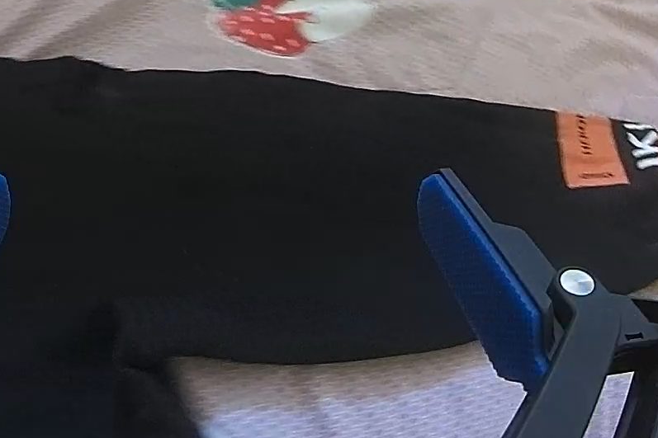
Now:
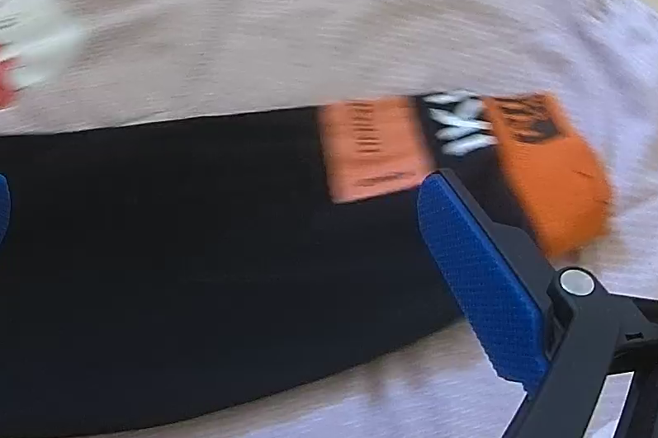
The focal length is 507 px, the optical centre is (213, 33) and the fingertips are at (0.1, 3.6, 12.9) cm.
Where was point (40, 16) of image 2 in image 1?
out of view
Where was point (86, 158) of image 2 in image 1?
[380, 114]
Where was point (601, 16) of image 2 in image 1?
out of view
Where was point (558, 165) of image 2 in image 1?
out of view
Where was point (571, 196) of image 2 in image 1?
out of view
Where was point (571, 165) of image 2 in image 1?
out of view
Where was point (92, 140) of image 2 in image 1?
[383, 100]
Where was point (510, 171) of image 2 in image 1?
out of view
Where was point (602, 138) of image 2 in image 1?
out of view
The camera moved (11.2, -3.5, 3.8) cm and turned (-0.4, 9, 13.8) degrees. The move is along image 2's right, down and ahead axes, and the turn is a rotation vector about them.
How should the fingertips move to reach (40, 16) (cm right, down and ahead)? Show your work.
In image 1: out of view, so can't triangulate
Depth by eye ≈ 28.5 cm
Right of the camera ≈ -10.1 cm
Down from the camera ≈ -1.0 cm
Offset = (right, down, depth) − fingertips = (-10.1, -1.0, 28.5) − (0.1, 3.6, 12.9) = (-10.2, -4.6, 15.6) cm
Would closing now pinch that exact spot? no
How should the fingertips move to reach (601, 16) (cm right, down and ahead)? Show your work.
In image 1: out of view, so can't triangulate
Depth by eye ≈ 24.3 cm
Right of the camera ≈ 23.7 cm
Down from the camera ≈ -1.1 cm
Offset = (right, down, depth) − fingertips = (23.7, -1.1, 24.3) − (0.1, 3.6, 12.9) = (23.6, -4.7, 11.4) cm
Would closing now pinch that exact spot? no
